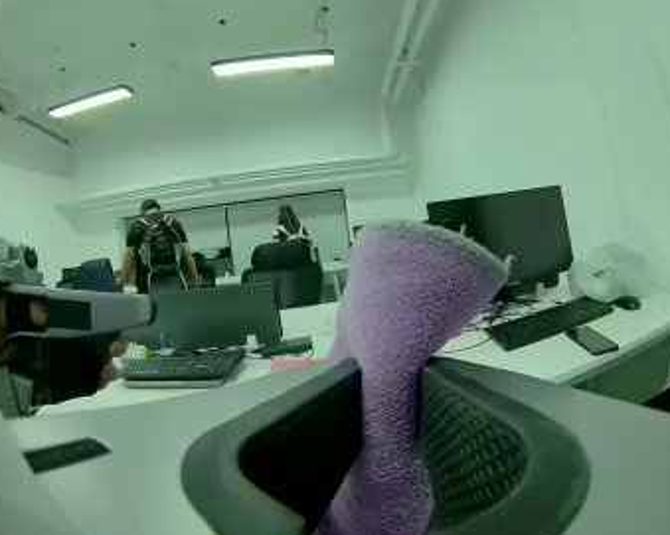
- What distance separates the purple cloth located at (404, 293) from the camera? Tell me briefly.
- About 0.099 metres.
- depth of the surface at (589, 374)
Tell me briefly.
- Depth: 0.573 metres.
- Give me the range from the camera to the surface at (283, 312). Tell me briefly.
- Somewhere near 1.740 metres.
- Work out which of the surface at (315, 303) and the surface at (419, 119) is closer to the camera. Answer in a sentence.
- The surface at (315, 303) is in front.
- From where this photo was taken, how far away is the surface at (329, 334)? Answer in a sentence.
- It's roughly 1.248 metres from the lens.
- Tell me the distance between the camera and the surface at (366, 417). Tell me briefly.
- 0.100 metres.
